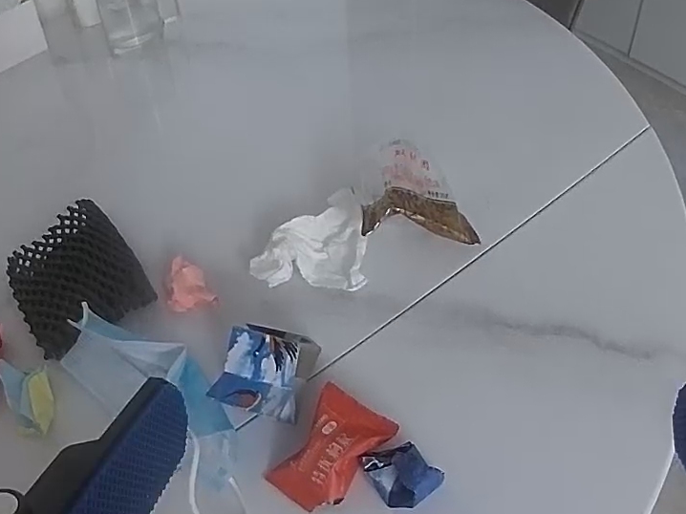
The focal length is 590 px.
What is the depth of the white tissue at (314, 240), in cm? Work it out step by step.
Real size: about 7.5 cm
Edge pixels: (269, 240), (366, 240)
Size in the image = 366 - 269 = 97 px
Distance from the camera = focal length * real size / size in the image = 590 * 7.5 / 97 = 45.6 cm
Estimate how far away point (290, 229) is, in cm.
45.5
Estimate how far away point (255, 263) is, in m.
0.437
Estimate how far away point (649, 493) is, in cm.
33.8
